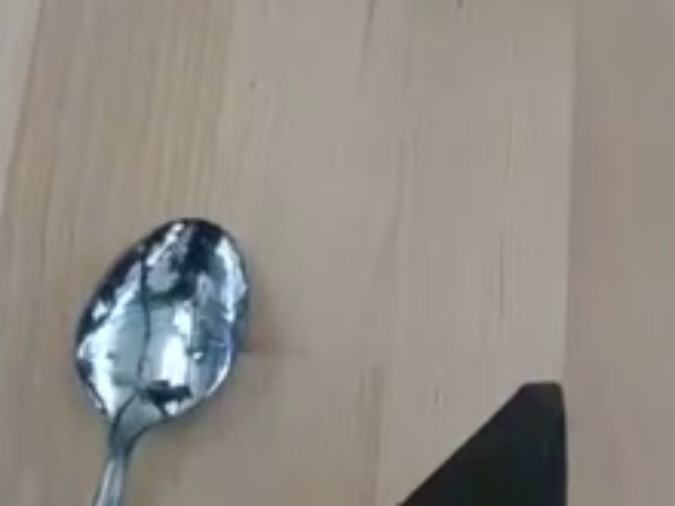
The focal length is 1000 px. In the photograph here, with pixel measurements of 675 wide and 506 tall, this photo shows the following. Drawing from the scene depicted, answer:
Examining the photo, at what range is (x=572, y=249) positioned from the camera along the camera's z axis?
0.268m

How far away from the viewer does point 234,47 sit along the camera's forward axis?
277 mm

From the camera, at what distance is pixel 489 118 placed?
27.7 cm

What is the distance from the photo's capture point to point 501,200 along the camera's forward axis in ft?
0.886

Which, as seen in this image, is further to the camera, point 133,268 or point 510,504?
point 133,268

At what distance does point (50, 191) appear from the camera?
0.862 feet

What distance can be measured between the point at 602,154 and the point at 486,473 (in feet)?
0.689

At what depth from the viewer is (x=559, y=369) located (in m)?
0.258

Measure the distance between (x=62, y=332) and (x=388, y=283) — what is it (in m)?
0.078

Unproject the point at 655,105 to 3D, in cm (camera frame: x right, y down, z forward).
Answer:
(9.2, -4.3, 28.1)

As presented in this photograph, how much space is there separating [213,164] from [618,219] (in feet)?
0.357

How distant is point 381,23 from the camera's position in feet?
0.924

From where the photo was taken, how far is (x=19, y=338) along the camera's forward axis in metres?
0.253

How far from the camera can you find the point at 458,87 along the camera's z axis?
0.913ft

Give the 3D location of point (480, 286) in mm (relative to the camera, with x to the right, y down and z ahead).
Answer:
(38, 9, 263)

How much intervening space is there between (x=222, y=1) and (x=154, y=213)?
0.061 meters

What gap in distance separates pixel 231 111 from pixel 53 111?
0.140 feet

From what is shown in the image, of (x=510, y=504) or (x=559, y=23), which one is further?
(x=559, y=23)

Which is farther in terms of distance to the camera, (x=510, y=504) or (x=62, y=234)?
(x=62, y=234)

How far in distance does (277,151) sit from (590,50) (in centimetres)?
9.5

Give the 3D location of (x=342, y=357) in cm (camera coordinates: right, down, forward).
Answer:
(0.2, 2.6, 25.6)
